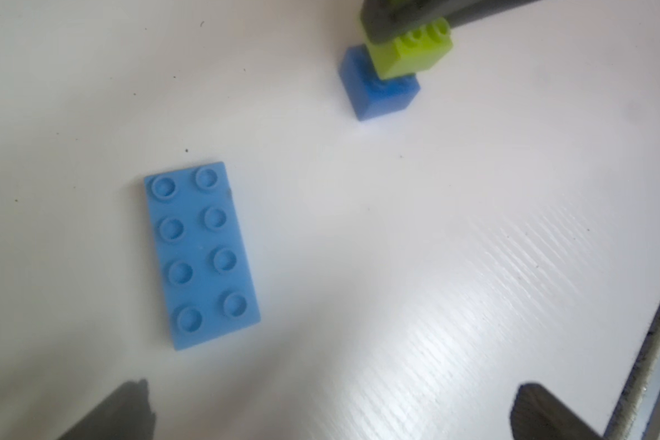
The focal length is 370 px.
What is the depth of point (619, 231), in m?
0.224
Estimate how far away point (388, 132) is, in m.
0.203
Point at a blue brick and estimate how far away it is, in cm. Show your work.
Pixel: (209, 297)
Endpoints: (181, 170), (218, 336)
Apparent size = √((218 - 181)² + (336 - 170)²) = 170 px
True size ≈ 6.2 cm
Depth = focal length · true size / apparent size = 370 · 6.2 / 170 = 13.5 cm
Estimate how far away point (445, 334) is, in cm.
17.7
